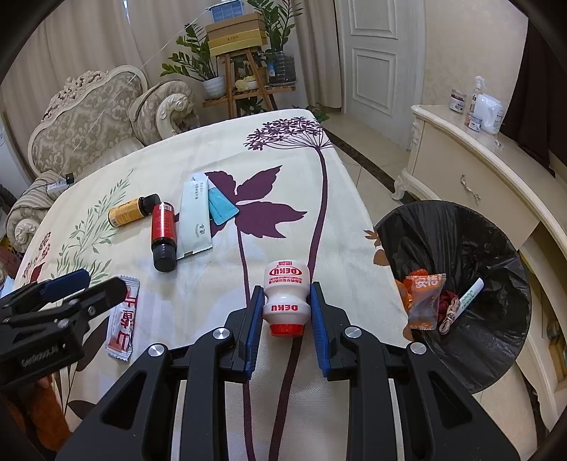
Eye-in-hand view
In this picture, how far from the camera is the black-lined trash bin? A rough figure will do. About 276mm from the camera.
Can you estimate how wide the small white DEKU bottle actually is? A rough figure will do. About 20mm across.
